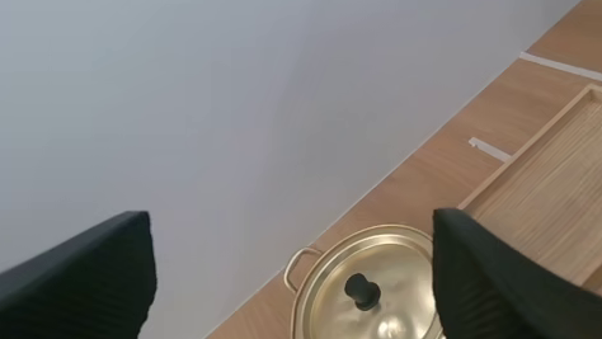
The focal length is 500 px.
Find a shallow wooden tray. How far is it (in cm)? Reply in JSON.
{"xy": [595, 183], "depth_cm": 50.8}
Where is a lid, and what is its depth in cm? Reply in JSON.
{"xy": [366, 326], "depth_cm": 44.2}
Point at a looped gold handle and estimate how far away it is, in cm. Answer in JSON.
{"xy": [306, 250], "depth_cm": 65.0}
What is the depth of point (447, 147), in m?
0.671
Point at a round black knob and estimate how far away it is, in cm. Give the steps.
Position in the image: (363, 291)
Edges: (348, 278), (375, 305)
Size in the image = sqrt((375 - 348)**2 + (305 - 278)**2) = 38 px
Real size ~ 3.5 cm
Depth = focal length * real size / size in the image = 500 * 3.5 / 38 = 46.1 cm
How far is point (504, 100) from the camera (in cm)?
68.1
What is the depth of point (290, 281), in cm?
61.8
